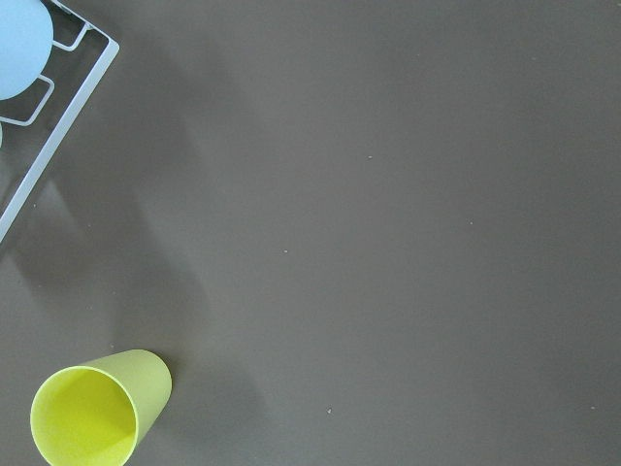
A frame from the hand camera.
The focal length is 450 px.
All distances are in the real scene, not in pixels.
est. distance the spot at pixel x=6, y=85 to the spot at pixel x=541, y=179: 0.38 m.
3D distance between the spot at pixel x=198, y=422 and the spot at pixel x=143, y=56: 0.30 m.
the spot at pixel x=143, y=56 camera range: 0.37 m.
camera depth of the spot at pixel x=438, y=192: 0.35 m.
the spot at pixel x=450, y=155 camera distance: 0.35 m.
